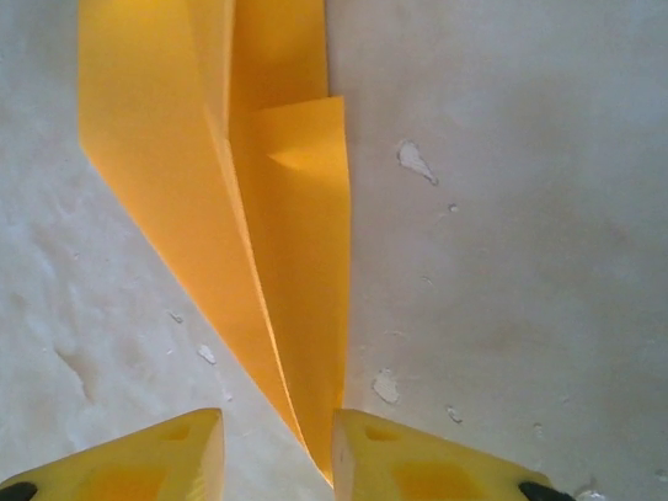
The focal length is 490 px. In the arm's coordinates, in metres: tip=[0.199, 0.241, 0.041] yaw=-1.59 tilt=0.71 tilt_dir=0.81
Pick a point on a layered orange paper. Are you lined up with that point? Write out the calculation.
Layered orange paper: pixel (210, 124)
Spot straight below the gripper: (348, 391)
Offset right in the picture ≈ -0.042 m
Offset up in the picture ≈ 0.072 m
Picture right, in the arm's axes = (cos(yaw), sin(yaw)) = (cos(-1.59), sin(-1.59)) = (-0.019, -1.000)
Picture up, in the arm's axes = (-sin(yaw), cos(yaw)) = (1.000, -0.019)
Move = offset right × picture right + offset up × picture up = -0.042 × (-0.019, -1.000) + 0.072 × (1.000, -0.019) = (0.073, 0.041) m
New position = tip + move = (0.199, 0.241) + (0.073, 0.041) = (0.272, 0.282) m
Length of the move = √(0.073² + 0.041²) = 0.084 m
Lined up (within 0.02 m)? 0.084 ≥ 0.02, so no
